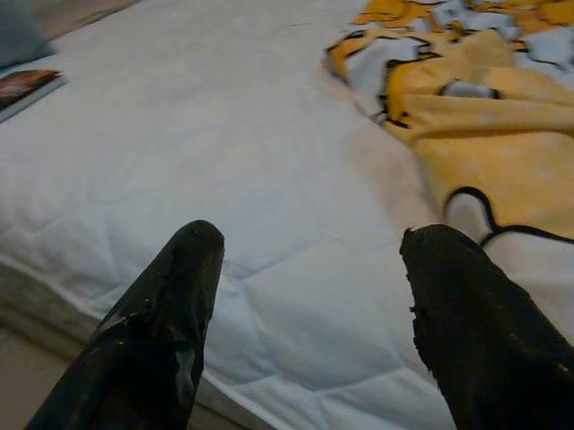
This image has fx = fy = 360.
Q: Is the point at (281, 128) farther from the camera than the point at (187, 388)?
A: Yes
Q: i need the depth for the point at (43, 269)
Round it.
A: About 41 centimeters.
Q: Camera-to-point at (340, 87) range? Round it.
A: It's 47 centimeters away.
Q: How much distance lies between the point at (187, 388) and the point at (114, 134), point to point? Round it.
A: Roughly 47 centimeters.
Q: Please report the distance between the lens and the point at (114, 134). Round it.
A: Somewhere near 47 centimeters.
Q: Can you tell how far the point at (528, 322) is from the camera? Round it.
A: Roughly 6 centimeters from the viewpoint.
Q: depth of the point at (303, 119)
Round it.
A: It's 43 centimeters away.
